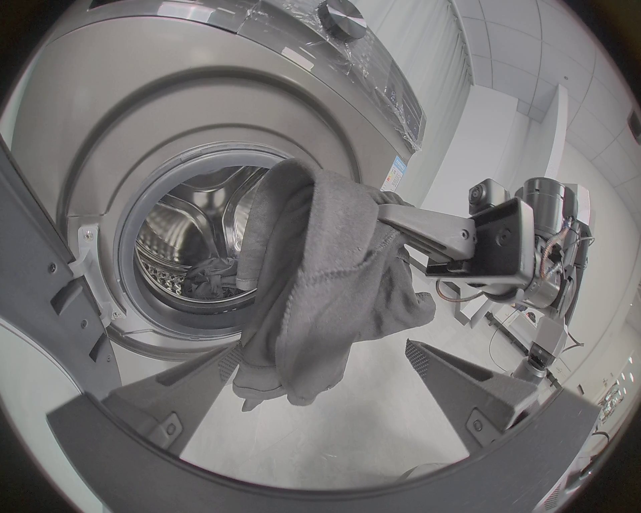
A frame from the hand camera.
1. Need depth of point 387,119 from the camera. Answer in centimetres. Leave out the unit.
21.4
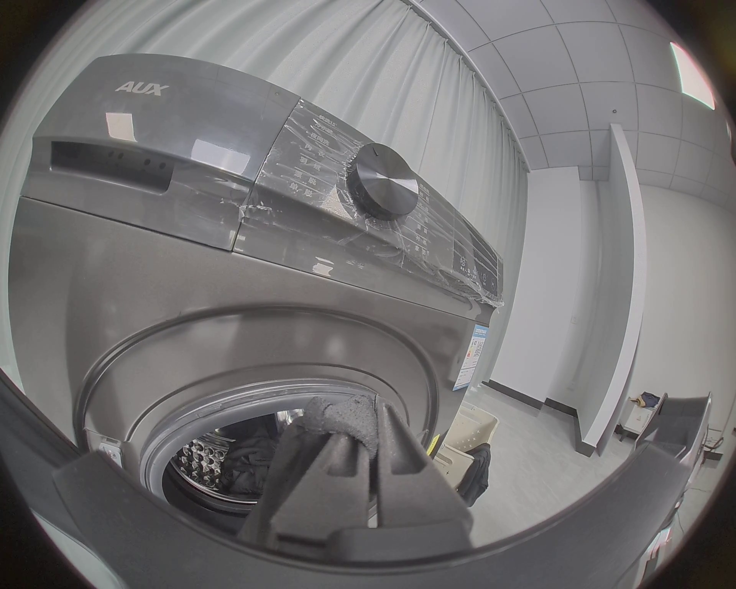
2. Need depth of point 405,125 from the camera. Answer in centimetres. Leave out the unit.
79.6
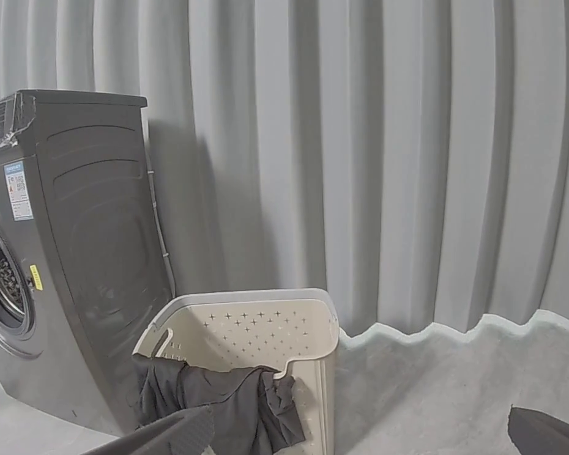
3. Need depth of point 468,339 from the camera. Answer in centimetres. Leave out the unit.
96.0
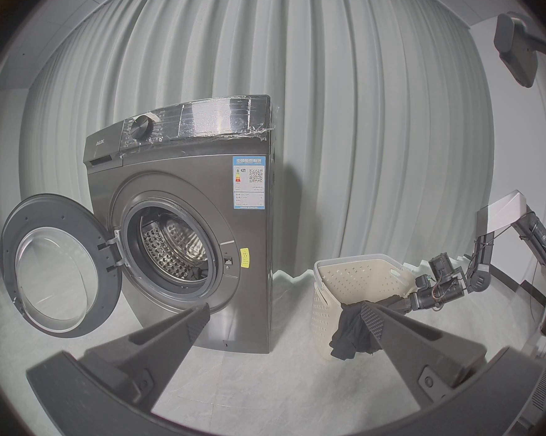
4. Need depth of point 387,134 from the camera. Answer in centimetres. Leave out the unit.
77.2
